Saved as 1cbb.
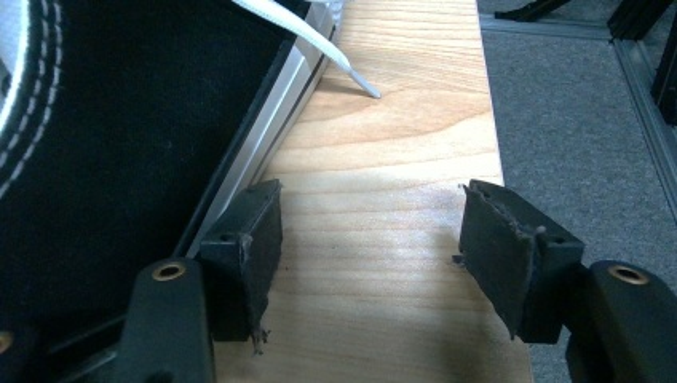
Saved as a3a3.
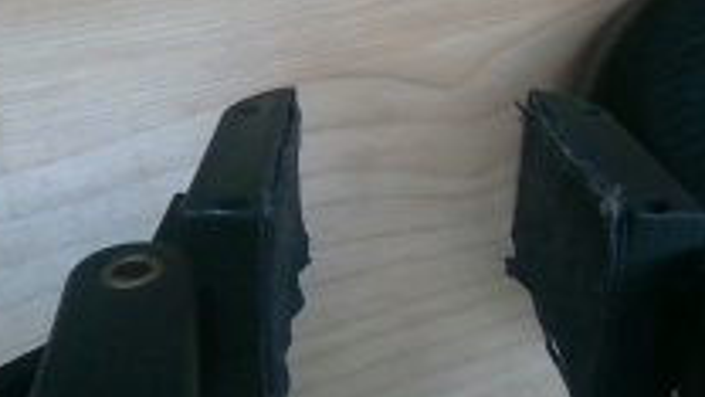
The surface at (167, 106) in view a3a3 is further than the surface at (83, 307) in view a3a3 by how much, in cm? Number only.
11.0

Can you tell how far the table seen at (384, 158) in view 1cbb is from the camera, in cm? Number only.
12.8

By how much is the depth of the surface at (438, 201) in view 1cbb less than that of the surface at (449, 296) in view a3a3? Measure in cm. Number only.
5.0

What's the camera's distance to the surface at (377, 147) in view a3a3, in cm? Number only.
18.2

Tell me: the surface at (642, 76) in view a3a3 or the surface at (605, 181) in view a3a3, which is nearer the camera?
surface at (605, 181) in view a3a3

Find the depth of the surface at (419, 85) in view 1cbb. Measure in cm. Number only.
14.5

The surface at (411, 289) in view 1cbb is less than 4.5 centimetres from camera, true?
No

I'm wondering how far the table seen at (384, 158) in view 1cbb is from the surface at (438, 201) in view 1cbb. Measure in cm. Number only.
2.5

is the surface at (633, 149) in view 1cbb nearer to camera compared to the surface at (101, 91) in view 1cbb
No

